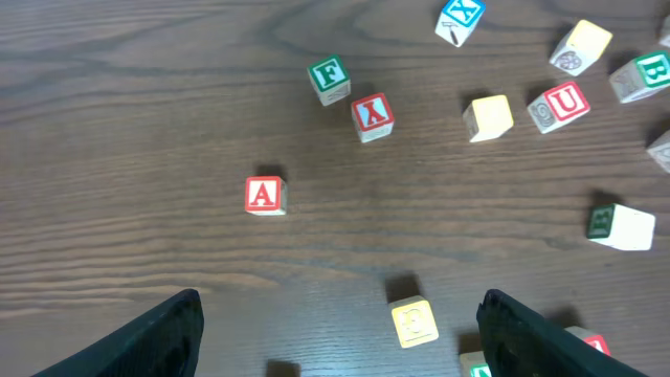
the red-lettered cube at column 266, row 199 left/right of gripper: left
the yellow-faced cube at column 410, row 309 left/right of gripper: right
the red-lettered cube at column 266, row 199 distance from lens: 0.289 metres
the green-faced cube at column 329, row 76 lateral offset relative to the gripper: left by 0.007 metres
wrist image vertical delta from the gripper's centerline to the yellow-faced cube at column 410, row 309: down by 0.130 metres
Wrist image vertical direction from the tool axis for the green-faced cube at column 329, row 76: up
axial distance tip to the green-faced cube at column 329, row 76: 0.249 metres
